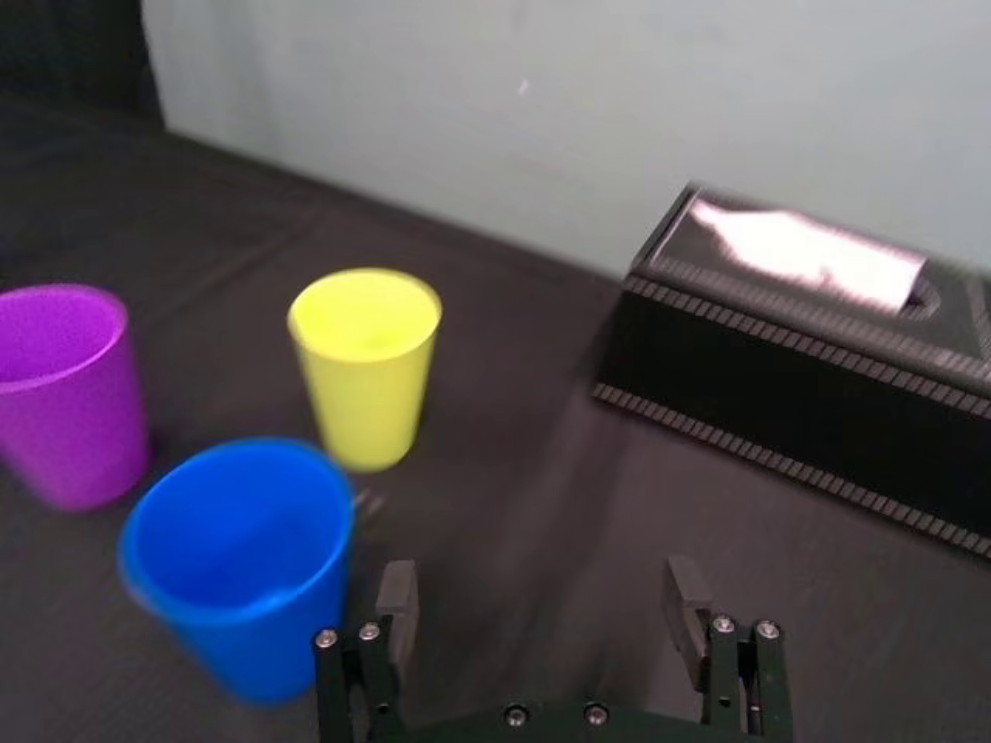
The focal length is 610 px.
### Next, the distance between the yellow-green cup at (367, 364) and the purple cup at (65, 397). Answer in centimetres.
The distance from the yellow-green cup at (367, 364) to the purple cup at (65, 397) is 11.1 centimetres.

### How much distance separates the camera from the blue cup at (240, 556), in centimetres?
The blue cup at (240, 556) appears at a camera distance of 23.0 centimetres.

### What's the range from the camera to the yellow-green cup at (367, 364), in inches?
From where the picture was taken, the yellow-green cup at (367, 364) is about 9.8 inches away.

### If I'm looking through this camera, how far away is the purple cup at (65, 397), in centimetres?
The purple cup at (65, 397) lies at roughly 22.4 centimetres from the camera.

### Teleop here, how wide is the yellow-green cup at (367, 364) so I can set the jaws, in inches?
The yellow-green cup at (367, 364) is roughly 2.4 inches across.

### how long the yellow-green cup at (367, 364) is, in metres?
The actual length of the yellow-green cup at (367, 364) is close to 0.095 metres.

